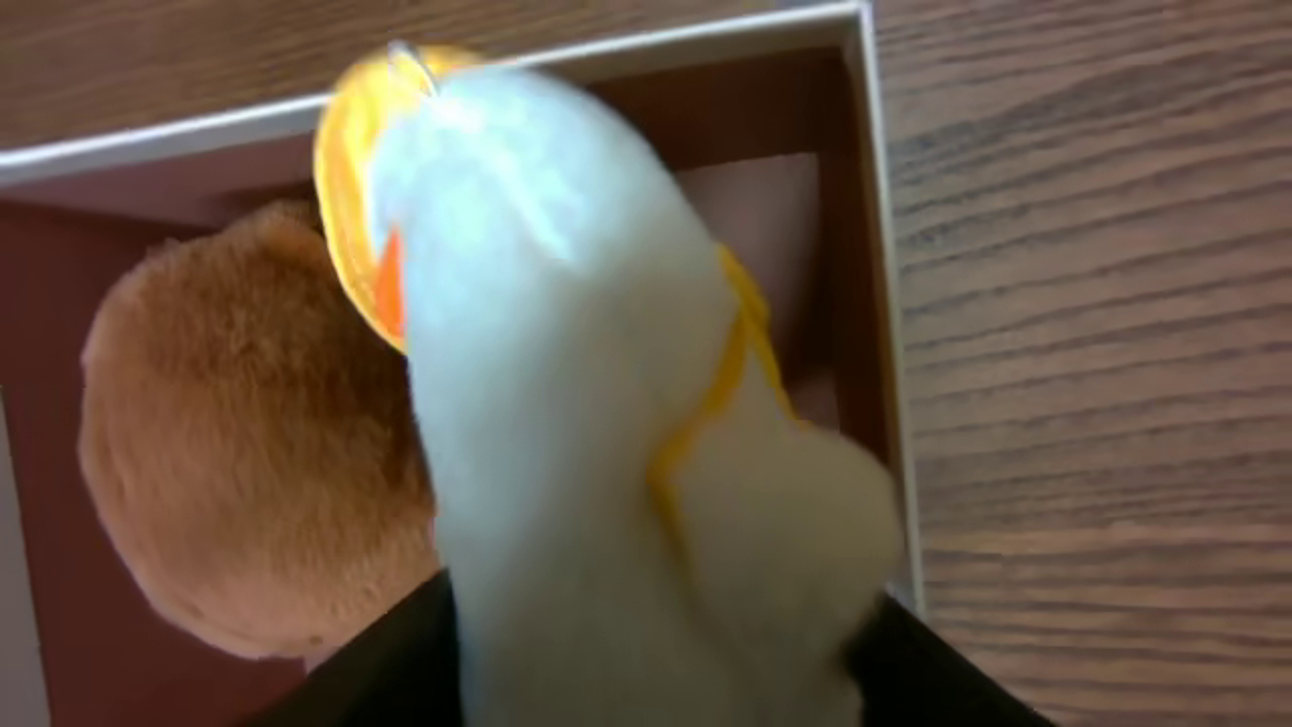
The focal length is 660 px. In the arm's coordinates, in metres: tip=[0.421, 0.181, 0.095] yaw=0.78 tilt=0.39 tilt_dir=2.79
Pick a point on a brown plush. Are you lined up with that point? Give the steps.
Brown plush: pixel (253, 465)
Where the gripper would land: (638, 601)
Gap right in the picture ≈ -0.084 m
Gap up in the picture ≈ 0.010 m
Picture right, in the arm's axes = (cos(yaw), sin(yaw)) = (cos(0.78), sin(0.78)) = (0.711, 0.703)
Picture up, in the arm's axes = (-sin(yaw), cos(yaw)) = (-0.703, 0.711)
Move = gap right * picture right + gap up * picture up = -0.084 * (0.711, 0.703) + 0.010 * (-0.703, 0.711) = (-0.067, -0.052) m
Goal = tip + move = (0.421, 0.181) + (-0.067, -0.052) = (0.354, 0.129) m
Length of the move = sqrt((-0.067)^2 + (-0.052)^2) = 0.085 m
Lined up (within 0.02 m)? 0.085 >= 0.02, so no
